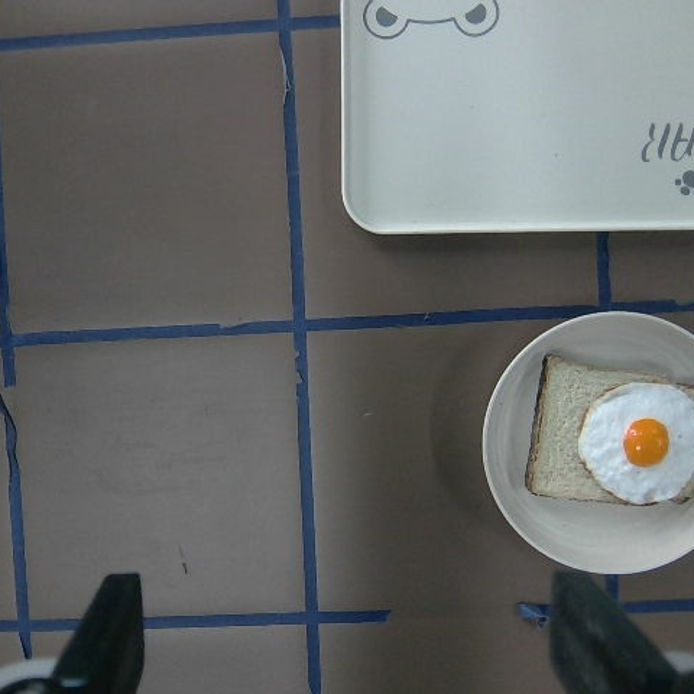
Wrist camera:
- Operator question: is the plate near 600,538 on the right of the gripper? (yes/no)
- yes
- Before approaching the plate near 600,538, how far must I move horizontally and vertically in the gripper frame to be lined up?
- right: 23.2cm, down: 12.9cm
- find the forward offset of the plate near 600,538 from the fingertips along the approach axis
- 35.2cm
